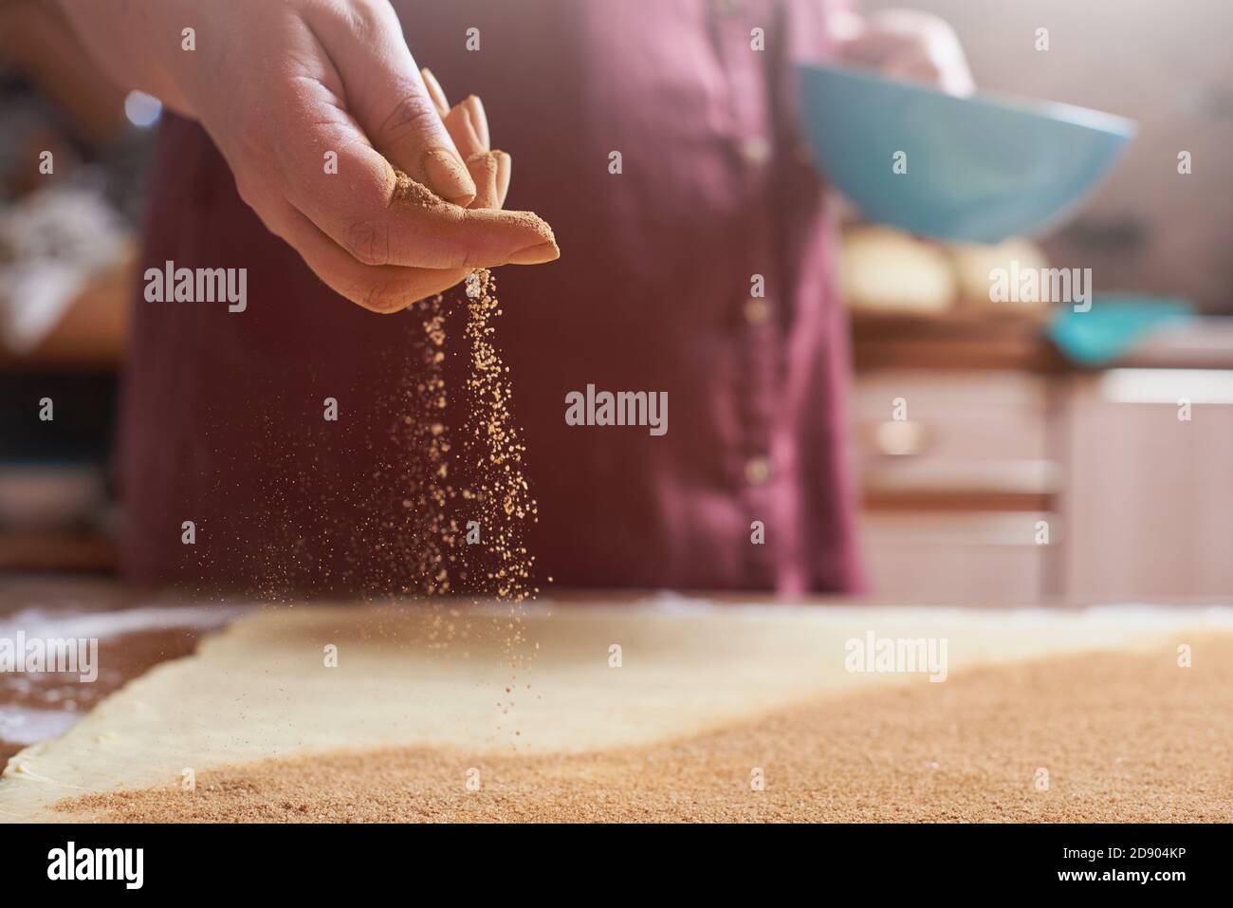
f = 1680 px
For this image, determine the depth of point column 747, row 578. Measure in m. About 1.052 m.
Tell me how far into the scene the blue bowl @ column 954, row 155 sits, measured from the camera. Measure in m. Roughly 0.887 m.
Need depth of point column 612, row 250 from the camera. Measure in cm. Point column 612, row 250 sits about 103.5 cm away.
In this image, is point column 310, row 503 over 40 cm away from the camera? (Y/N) Y.
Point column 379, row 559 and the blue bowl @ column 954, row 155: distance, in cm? ~41.5 cm
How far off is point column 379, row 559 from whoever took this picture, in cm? Approximately 64.0 cm.
